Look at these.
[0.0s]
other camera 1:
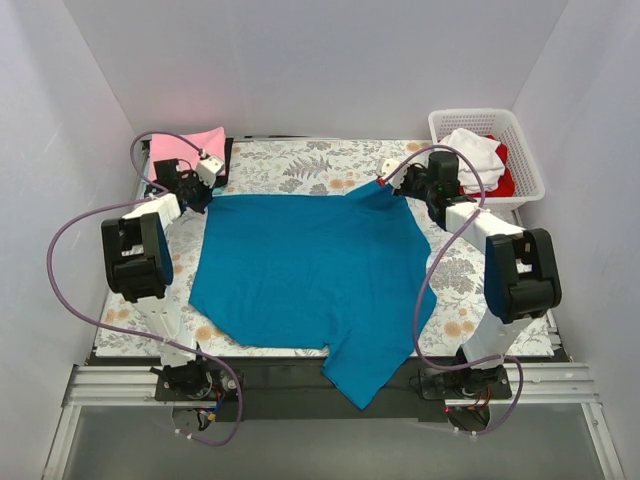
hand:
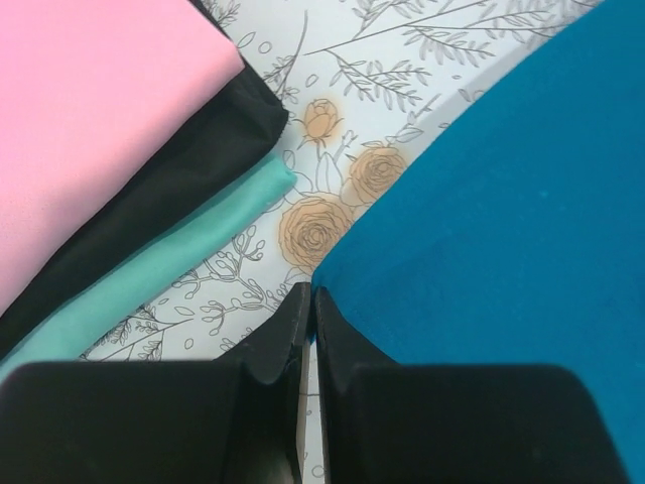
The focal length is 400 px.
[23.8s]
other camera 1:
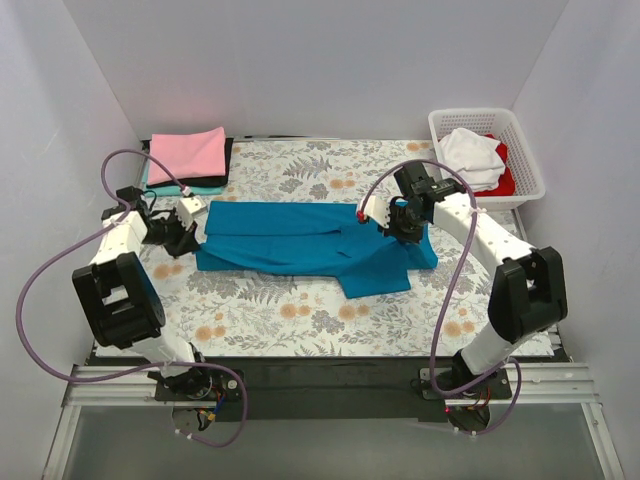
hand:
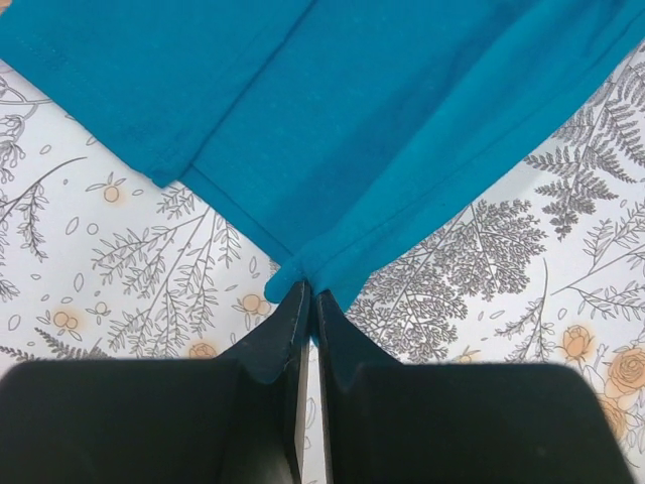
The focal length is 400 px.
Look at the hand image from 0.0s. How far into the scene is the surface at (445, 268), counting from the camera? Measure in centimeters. 16.7 centimeters
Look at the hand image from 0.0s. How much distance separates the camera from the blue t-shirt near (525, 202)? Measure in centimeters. 16.3 centimeters
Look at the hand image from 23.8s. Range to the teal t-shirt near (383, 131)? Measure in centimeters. 21.5 centimeters
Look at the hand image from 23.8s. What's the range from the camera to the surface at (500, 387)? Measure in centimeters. 3.2 centimeters
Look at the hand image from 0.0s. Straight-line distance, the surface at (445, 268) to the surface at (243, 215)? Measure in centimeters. 9.6 centimeters
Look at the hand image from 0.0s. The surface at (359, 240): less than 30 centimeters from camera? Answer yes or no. yes
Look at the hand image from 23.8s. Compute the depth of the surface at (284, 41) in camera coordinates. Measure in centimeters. 20.8 centimeters
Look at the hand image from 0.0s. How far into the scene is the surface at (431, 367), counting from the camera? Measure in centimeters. 3.2 centimeters
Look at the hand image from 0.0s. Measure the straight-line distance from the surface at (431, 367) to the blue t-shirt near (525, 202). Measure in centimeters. 15.4 centimeters
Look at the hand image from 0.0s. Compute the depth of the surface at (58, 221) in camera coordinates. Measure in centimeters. 16.0 centimeters
